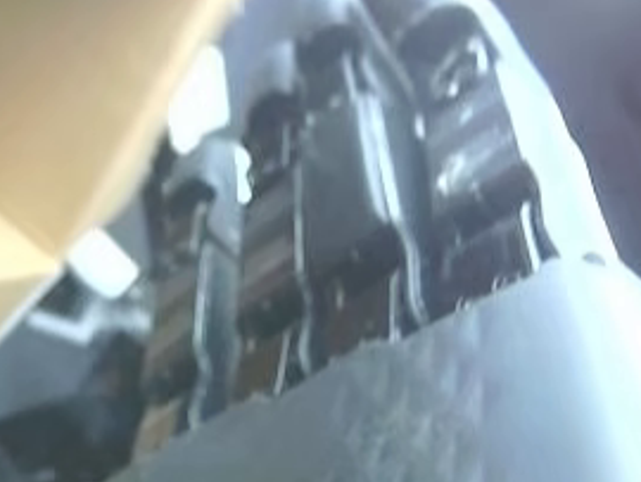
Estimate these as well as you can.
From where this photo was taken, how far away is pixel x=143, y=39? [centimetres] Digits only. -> 26.9
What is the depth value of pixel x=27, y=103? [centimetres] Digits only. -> 28.6
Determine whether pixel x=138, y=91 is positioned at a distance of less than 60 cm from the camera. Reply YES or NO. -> YES
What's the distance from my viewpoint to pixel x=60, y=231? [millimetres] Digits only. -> 285
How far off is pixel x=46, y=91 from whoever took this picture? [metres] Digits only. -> 0.282
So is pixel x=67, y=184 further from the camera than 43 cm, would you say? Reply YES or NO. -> NO
